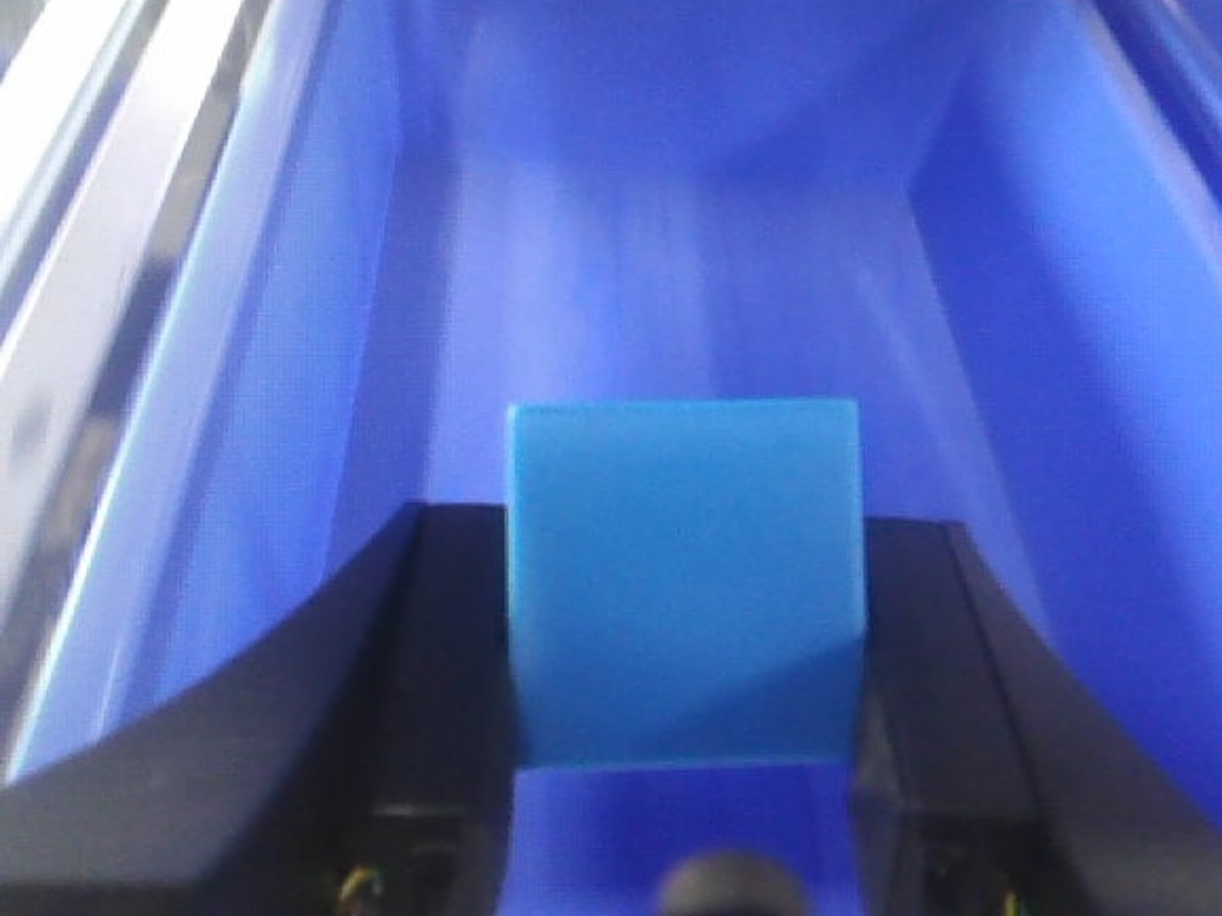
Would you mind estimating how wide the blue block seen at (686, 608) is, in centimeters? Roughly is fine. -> 3 centimeters
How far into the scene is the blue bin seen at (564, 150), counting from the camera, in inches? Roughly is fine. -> 24 inches
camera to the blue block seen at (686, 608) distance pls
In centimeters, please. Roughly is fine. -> 10 centimeters
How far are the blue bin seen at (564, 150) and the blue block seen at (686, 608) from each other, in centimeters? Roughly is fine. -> 53 centimeters
